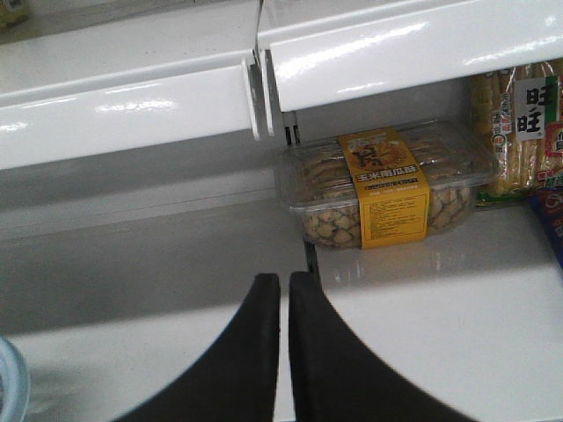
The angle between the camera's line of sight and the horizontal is 35°.
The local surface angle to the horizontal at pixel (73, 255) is 0°.
